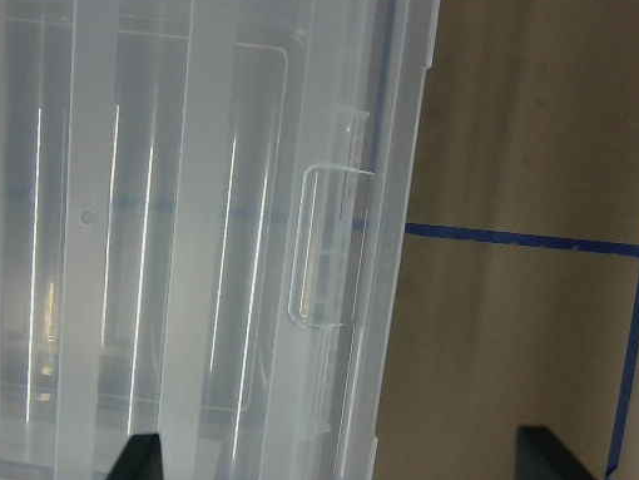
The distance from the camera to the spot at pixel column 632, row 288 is 50.7 cm.
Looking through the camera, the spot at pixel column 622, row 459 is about 52.6 cm away.
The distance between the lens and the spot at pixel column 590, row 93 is 48.4 cm.
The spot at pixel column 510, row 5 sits 47.2 cm from the camera.
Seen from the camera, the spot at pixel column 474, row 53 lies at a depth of 47.5 cm.
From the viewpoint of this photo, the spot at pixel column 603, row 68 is 48.2 cm away.
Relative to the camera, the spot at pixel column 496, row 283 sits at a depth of 50.1 cm.
